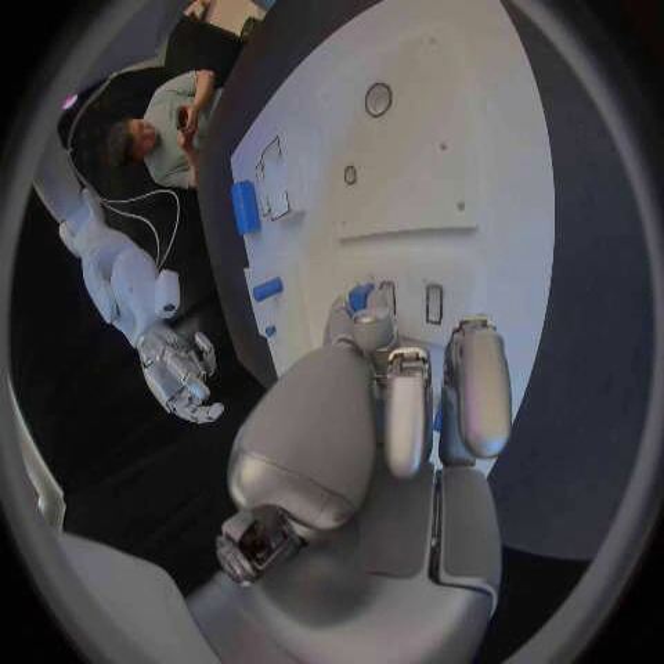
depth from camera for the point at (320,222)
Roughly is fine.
16 centimetres
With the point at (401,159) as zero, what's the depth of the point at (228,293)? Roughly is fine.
30 centimetres
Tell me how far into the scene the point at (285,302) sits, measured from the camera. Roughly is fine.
24 centimetres
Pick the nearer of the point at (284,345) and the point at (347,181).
the point at (347,181)
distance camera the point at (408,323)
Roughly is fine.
14 centimetres
